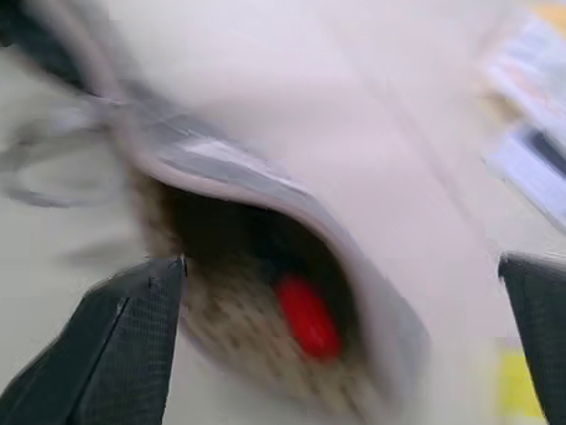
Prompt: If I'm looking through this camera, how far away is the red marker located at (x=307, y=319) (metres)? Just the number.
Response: 0.198

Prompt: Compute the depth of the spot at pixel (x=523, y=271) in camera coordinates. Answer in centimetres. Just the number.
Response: 9.4

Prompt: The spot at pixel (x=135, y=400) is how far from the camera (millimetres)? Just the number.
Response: 73

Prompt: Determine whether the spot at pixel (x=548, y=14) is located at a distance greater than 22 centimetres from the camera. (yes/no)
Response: Yes

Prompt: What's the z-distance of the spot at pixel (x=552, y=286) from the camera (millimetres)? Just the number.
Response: 82

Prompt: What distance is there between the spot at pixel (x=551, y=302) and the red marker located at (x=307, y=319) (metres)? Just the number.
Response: 0.125

